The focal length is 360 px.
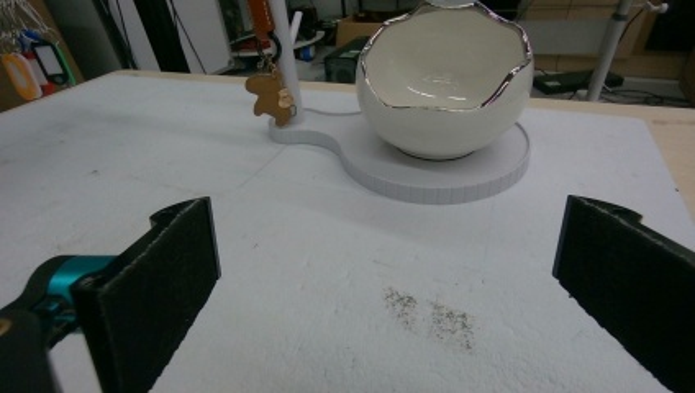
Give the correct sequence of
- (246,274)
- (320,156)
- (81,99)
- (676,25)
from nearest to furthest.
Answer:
1. (246,274)
2. (320,156)
3. (81,99)
4. (676,25)

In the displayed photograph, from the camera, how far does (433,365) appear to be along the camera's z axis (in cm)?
17.2

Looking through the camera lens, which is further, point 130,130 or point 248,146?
point 130,130

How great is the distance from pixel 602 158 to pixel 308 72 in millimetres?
2514

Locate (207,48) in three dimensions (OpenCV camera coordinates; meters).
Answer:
(-0.879, -0.930, 2.229)

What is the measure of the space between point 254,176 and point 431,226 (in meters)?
0.16

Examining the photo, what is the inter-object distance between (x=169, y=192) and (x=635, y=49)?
101.75 inches

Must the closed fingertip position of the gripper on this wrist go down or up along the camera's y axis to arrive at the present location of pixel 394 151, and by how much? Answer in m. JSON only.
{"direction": "up", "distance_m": 0.045}

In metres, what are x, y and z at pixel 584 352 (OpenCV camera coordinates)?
(0.115, 0.076, 0.171)

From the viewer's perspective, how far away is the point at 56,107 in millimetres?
514

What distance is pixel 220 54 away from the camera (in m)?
2.33

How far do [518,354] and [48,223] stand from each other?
35.2 cm

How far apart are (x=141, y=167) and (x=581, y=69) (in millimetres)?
2366

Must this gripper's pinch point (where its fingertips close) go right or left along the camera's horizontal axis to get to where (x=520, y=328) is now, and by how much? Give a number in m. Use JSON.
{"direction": "right", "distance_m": 0.081}

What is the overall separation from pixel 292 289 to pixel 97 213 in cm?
19.6

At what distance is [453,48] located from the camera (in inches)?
12.01

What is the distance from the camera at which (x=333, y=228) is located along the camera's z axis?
0.26 m

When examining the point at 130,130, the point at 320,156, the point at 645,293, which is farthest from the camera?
the point at 130,130

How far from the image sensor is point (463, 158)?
293 millimetres

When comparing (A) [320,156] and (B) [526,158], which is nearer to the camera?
(B) [526,158]

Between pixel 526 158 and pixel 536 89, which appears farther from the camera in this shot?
pixel 536 89

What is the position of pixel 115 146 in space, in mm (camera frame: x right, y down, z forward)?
(-257, -55, 393)

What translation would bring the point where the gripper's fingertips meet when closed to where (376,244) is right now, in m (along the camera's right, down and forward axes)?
(0.011, 0.026, 0.128)

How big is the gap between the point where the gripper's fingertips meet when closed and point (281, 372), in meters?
0.11

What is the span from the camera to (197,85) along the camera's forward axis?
1.754 ft

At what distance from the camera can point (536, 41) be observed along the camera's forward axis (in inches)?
78.85

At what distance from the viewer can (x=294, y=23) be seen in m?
0.35
